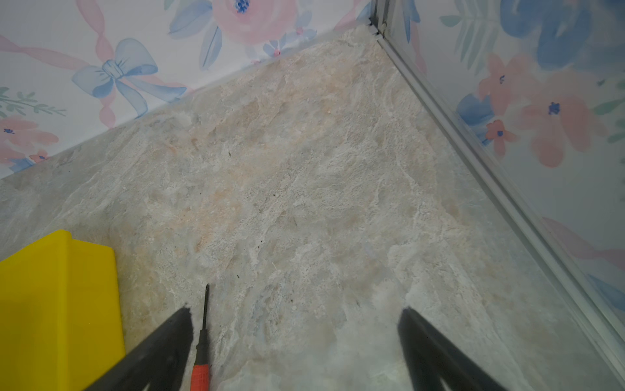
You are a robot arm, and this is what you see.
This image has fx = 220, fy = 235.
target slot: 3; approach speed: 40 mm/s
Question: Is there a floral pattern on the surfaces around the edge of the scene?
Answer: Yes, there are flowers printed on them.

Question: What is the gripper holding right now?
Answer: Nothing

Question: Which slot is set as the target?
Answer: The target is slot 3.

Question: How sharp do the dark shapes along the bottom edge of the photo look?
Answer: Blurry and out of focus

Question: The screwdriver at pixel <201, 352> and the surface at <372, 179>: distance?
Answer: The distance is about 29.4 cm.

